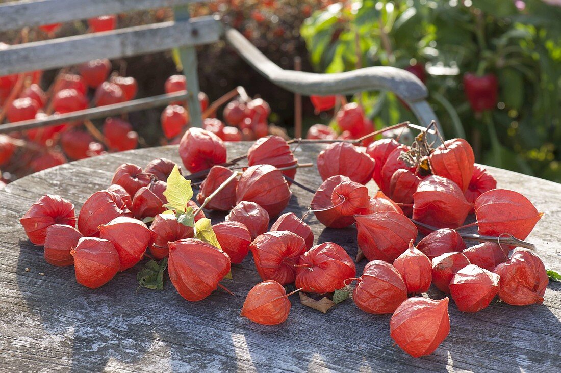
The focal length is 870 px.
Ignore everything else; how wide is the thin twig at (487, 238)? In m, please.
0.005 m
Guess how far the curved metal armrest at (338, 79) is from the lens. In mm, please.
1075 mm
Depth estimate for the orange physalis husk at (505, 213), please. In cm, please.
70.3 cm
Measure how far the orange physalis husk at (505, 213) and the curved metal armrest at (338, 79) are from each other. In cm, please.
41.8 cm
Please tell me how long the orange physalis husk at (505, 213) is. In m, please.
0.053 m
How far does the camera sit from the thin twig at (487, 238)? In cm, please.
71.0 cm
